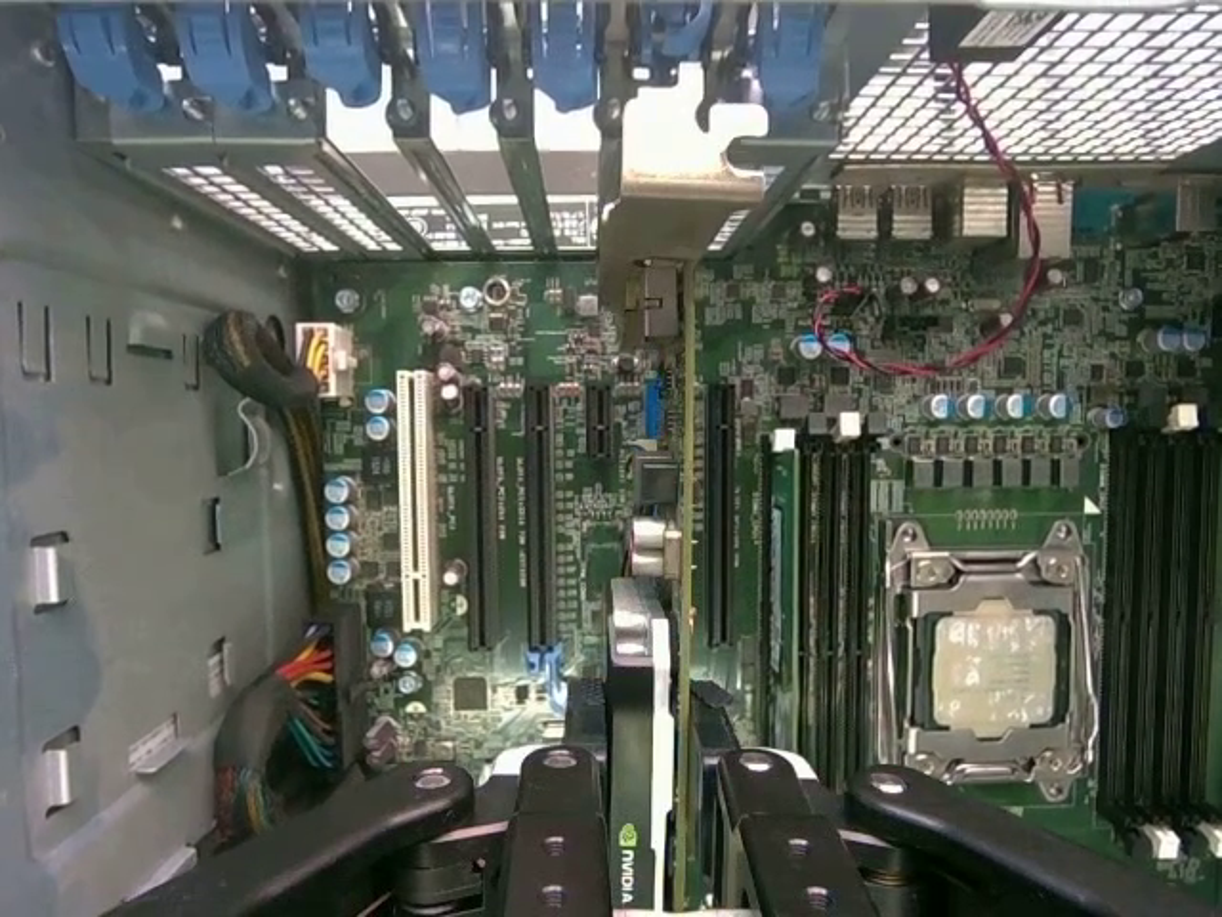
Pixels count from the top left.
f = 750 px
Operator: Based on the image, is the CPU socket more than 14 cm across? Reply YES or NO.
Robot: NO
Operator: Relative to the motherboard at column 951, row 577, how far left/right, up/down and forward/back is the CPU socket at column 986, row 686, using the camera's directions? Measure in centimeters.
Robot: right: 1.2 cm, down: 3.8 cm, back: 0.0 cm
